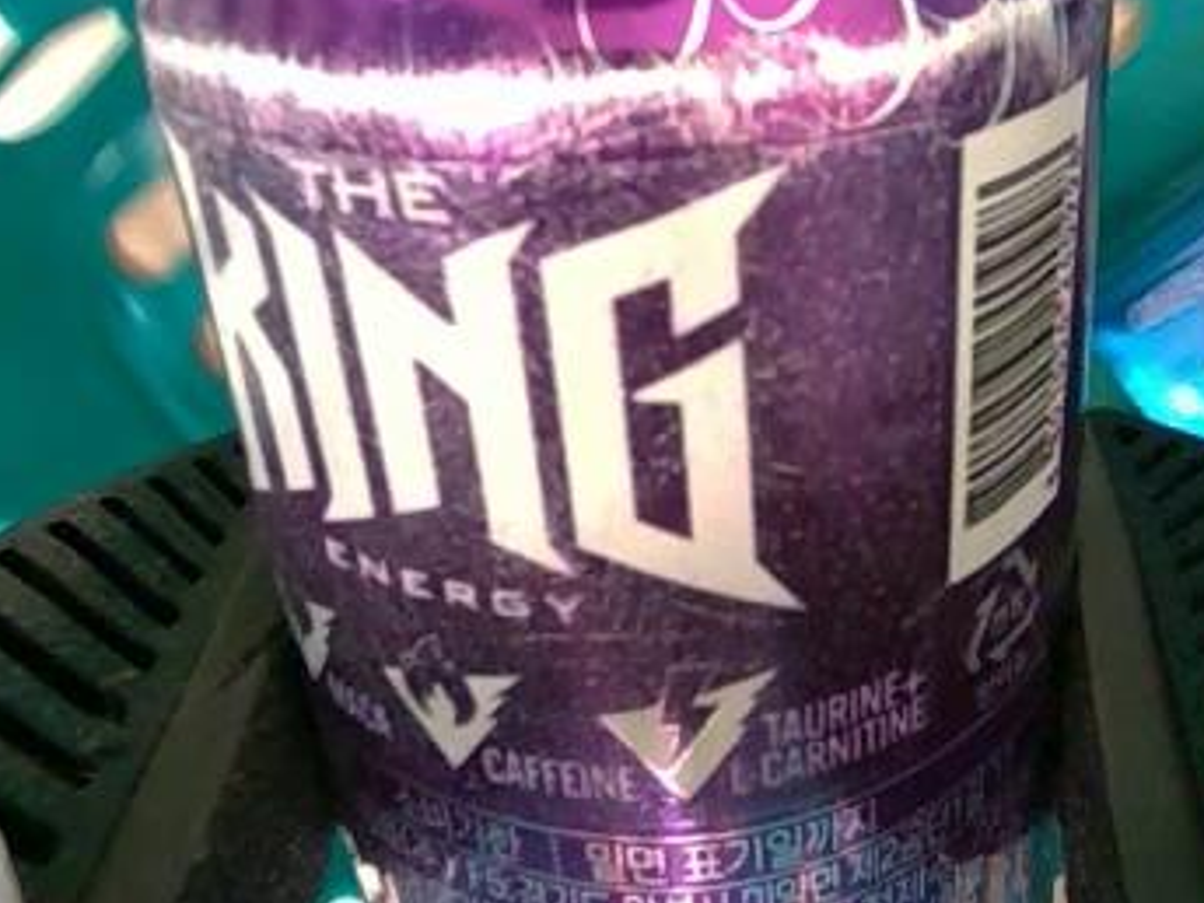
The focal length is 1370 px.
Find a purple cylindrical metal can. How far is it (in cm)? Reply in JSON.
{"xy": [631, 113], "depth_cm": 6.5}
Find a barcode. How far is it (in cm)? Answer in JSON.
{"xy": [1020, 166], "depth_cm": 7.6}
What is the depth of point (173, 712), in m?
0.086
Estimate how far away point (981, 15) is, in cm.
7.0
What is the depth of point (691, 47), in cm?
6.4
